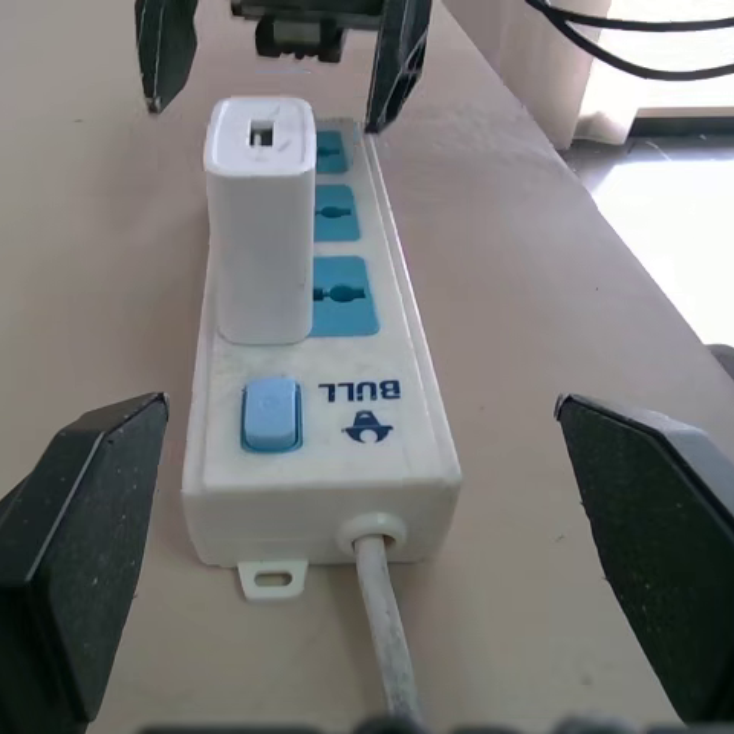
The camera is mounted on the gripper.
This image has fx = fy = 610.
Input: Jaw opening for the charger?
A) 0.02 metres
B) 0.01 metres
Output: A)
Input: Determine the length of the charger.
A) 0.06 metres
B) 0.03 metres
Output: A)
